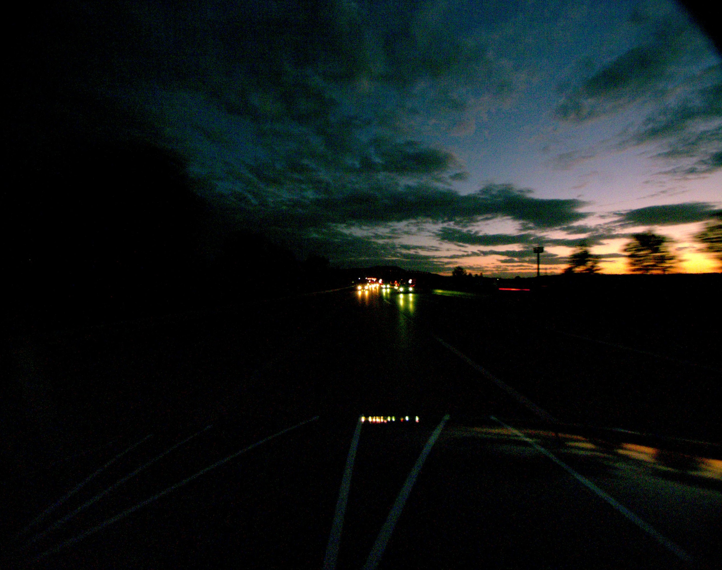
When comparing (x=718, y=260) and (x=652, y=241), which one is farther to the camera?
(x=652, y=241)

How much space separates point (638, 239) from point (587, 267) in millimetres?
10640

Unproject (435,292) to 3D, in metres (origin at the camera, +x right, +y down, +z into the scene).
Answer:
(10.25, 0.61, 35.69)

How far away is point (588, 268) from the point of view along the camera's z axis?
1519 inches

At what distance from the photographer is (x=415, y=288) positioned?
51175 mm

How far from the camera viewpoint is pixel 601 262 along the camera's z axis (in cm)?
3742

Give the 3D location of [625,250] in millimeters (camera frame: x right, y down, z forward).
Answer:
(31857, -4548, 30693)

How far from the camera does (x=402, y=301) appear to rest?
2387 centimetres

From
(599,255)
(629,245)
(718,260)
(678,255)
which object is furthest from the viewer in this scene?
(599,255)

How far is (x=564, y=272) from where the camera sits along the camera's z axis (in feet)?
138

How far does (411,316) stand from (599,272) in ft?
124

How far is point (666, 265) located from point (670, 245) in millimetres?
2366

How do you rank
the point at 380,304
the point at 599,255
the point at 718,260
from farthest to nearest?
the point at 599,255, the point at 718,260, the point at 380,304

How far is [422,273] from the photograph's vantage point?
60.0m

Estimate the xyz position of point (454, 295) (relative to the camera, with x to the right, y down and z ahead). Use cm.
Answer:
(1006, 90, 2771)

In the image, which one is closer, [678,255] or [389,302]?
[389,302]

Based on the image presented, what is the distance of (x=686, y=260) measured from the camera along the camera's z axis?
27732mm

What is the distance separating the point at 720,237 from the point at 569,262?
15.8m

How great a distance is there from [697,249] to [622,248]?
23.1 ft

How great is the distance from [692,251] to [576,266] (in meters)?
14.1

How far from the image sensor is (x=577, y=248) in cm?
3821

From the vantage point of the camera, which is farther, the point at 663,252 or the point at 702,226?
the point at 663,252

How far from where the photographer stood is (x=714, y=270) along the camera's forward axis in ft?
77.2
